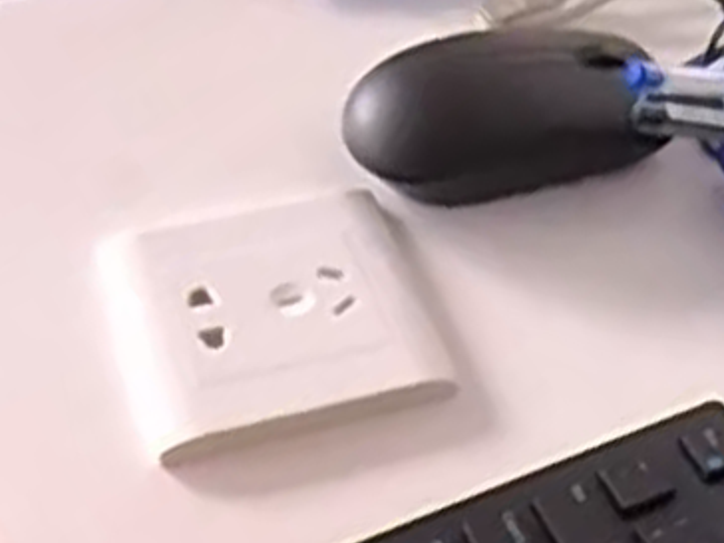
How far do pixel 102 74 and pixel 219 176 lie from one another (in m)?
0.073

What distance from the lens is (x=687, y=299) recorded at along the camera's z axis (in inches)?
17.39

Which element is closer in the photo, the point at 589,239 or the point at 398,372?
the point at 398,372

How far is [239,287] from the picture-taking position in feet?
1.428

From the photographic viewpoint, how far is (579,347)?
0.433m

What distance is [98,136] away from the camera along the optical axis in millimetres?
499

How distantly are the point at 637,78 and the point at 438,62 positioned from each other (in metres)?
0.079

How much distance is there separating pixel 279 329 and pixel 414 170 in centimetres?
7.4

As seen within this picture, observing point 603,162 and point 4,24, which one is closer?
point 603,162

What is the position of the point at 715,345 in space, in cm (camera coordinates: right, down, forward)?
(10.5, 2.2, 42.8)

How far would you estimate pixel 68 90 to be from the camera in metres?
0.515

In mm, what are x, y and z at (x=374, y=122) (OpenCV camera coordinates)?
(5, -48, 471)

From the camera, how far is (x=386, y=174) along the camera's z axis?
46.7 cm

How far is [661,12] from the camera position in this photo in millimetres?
540

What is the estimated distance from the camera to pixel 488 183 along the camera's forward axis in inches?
18.44

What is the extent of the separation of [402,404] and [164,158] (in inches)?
5.23

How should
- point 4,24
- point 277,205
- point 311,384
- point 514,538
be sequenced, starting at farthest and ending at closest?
point 4,24 > point 277,205 > point 311,384 > point 514,538

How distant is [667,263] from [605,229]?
27 mm

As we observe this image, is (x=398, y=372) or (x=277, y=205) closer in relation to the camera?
(x=398, y=372)

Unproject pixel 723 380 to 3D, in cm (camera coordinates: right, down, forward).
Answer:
(10.5, 3.2, 41.7)

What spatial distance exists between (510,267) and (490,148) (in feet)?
0.126

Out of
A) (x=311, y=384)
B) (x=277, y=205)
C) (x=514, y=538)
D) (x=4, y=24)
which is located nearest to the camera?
(x=514, y=538)

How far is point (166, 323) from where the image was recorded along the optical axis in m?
0.426
